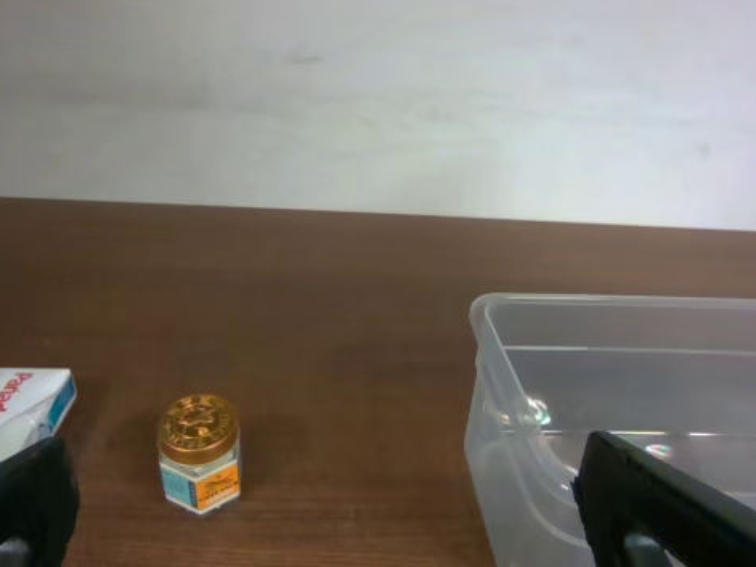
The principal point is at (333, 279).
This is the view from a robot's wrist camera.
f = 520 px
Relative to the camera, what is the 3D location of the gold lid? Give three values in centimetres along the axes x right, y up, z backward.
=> -6.8, -7.1, -26.3
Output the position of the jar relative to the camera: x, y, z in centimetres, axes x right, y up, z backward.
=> -6.5, -8.3, -25.0
